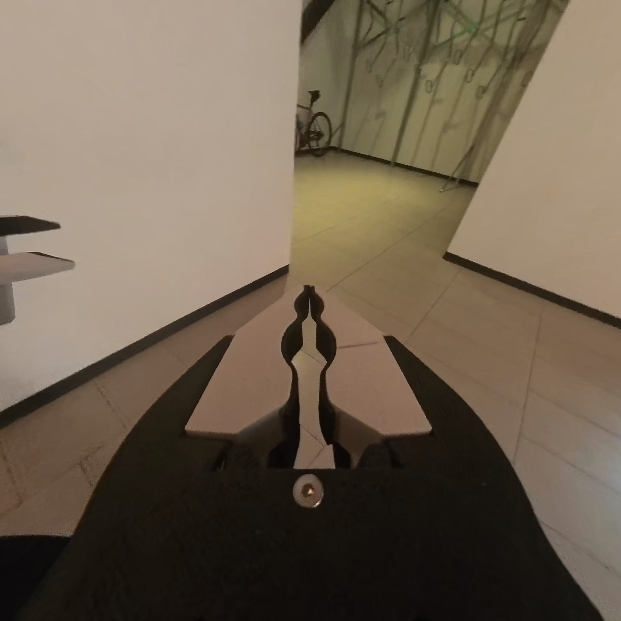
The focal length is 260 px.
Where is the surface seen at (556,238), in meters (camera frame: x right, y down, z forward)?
(1.723, -0.504, 1.825)

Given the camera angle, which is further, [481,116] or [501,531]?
[481,116]

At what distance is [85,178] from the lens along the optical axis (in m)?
0.801

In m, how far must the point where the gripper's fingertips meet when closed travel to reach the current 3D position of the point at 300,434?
1.025

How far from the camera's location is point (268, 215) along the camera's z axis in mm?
1499

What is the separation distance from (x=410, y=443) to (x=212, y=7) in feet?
4.304

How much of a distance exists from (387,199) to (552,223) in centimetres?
199.7

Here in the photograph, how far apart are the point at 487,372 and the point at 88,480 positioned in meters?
1.784

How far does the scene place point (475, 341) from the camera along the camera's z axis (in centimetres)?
156.4

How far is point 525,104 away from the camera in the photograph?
1.631 meters

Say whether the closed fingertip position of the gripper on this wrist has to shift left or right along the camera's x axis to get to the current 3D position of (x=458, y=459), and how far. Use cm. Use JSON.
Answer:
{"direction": "right", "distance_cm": 3.4}

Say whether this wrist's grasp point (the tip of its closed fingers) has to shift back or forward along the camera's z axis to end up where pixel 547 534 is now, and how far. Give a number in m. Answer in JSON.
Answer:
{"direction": "forward", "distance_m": 0.725}

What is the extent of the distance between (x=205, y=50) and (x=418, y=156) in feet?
16.114

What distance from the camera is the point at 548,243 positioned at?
1.863 m

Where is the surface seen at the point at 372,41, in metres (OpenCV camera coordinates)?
(1.028, -4.488, 4.348)

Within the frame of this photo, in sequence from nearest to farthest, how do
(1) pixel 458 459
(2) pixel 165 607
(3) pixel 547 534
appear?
(2) pixel 165 607
(1) pixel 458 459
(3) pixel 547 534

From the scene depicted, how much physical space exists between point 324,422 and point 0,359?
4.290 ft

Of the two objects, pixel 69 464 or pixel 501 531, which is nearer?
pixel 501 531

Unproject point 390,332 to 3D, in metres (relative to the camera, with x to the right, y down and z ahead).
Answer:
(0.472, 0.133, 1.543)

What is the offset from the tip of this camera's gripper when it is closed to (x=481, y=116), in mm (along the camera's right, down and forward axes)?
(2589, -2924, 3800)

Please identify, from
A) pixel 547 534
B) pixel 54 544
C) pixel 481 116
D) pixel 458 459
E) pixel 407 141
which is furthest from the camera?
pixel 407 141

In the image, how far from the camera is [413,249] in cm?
244.0

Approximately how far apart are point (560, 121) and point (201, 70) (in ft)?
6.631

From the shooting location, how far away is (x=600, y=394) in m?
1.348

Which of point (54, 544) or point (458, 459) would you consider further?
point (54, 544)

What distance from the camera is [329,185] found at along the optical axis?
3706 mm

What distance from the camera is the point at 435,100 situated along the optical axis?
4.206 m
